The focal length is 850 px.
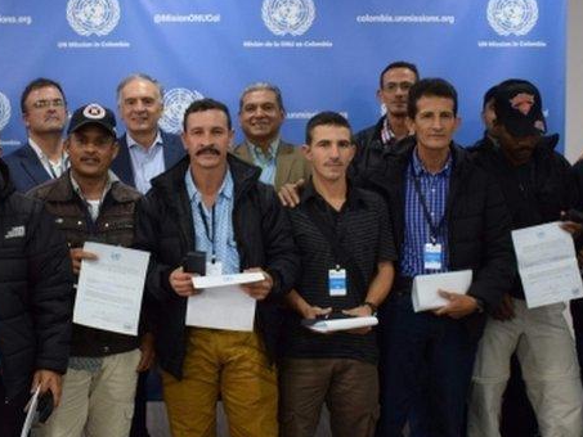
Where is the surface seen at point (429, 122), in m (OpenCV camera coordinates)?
(0.53, -0.37, 3.44)

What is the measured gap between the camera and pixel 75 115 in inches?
124

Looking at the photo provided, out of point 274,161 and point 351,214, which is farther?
point 274,161

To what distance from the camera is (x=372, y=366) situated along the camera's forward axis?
10.8 ft

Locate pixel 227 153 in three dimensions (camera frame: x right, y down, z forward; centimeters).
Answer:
(-24, -24, 319)

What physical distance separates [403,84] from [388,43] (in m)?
0.64

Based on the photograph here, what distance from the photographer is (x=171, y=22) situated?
15.8 ft

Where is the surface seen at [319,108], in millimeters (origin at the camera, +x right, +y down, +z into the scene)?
(153, -624, 4968)

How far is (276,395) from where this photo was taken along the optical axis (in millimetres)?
3186

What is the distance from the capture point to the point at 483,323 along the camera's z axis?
3543 mm

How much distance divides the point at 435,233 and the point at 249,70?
1866 millimetres

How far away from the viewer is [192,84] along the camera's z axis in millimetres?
4826

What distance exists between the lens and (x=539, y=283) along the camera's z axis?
11.5 feet

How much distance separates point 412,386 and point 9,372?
161cm

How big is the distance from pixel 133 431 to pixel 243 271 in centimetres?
150

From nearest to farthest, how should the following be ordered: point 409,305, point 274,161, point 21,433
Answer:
point 21,433 → point 409,305 → point 274,161

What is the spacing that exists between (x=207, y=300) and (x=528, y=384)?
1.62 meters

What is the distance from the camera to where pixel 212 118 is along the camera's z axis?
3.09m

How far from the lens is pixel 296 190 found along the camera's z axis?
10.9ft

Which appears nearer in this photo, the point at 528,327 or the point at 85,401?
the point at 85,401

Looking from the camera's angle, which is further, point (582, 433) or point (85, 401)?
point (582, 433)

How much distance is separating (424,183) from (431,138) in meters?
0.19

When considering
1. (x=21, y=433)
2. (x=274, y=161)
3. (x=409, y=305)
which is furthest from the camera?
(x=274, y=161)
